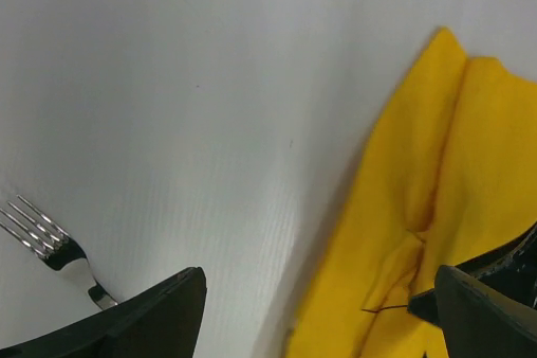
Taken left-right from the claw, the cloth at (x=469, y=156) is located 15.5 centimetres right.
The fingertips would draw even with the cloth after a forward move of 24.5 centimetres.
